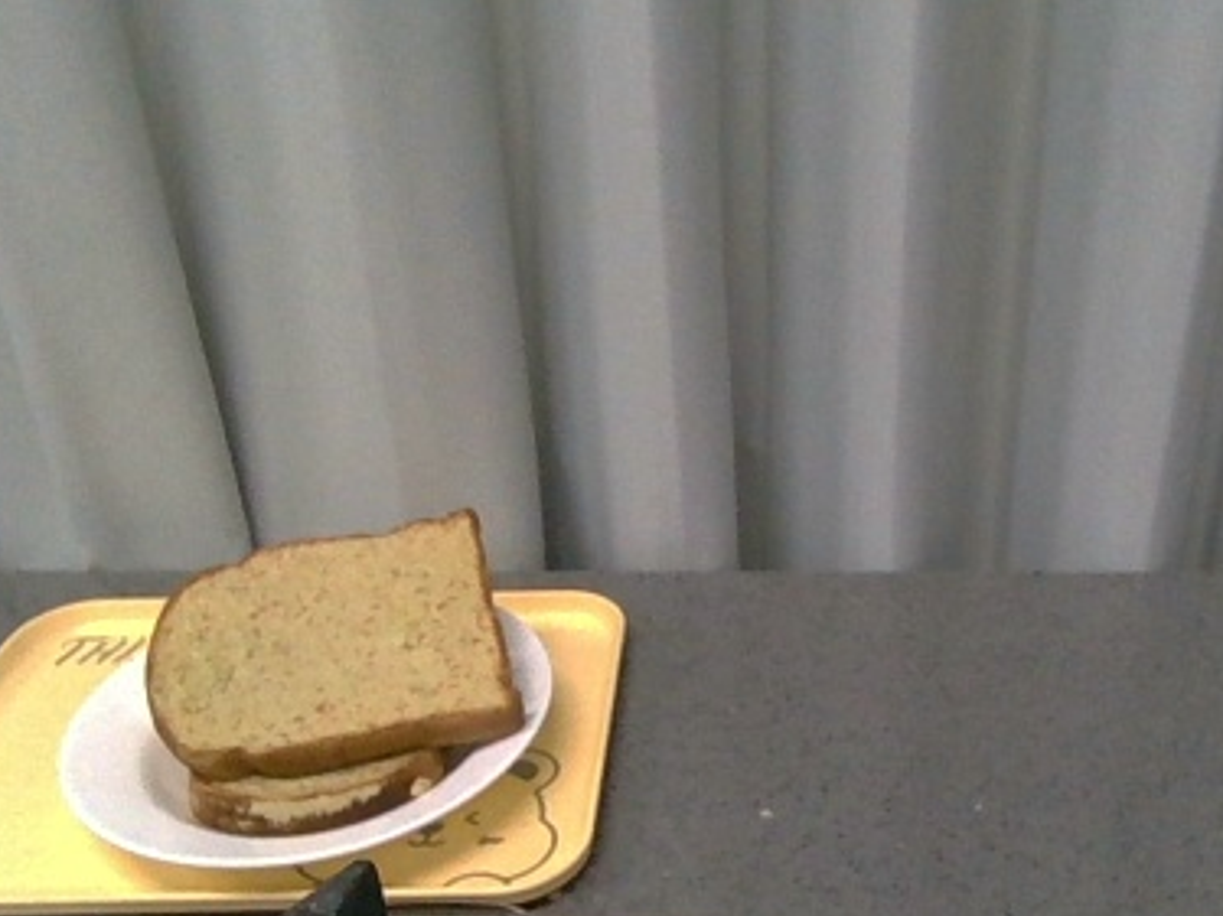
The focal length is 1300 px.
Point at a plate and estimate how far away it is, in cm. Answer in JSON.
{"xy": [122, 783], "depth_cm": 51.9}
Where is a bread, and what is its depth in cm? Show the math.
Pixel: (324, 653)
Opposite edges: (149, 688), (497, 620)
Apparent span = √((497 − 149)² + (688 − 620)²) = 355 px
Physical span ≈ 13.6 cm
Distance = focal length × physical span ÷ apparent span = 1300 × 13.6 ÷ 355 = 49.8 cm
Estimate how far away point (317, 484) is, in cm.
72.1
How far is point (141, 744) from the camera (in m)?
0.542
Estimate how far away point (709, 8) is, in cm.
60.9
